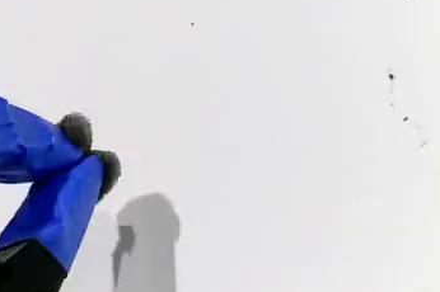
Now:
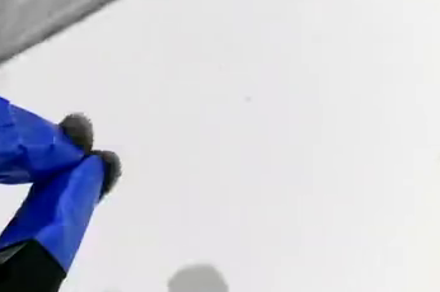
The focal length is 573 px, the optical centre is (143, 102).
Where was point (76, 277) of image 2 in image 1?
hidden
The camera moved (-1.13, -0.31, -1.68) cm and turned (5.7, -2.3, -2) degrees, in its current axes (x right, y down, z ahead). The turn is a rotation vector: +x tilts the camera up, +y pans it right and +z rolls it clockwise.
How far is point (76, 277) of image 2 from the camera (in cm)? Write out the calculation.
In image 1: hidden, so can't triangulate
Depth by eye ≈ 20.6 cm
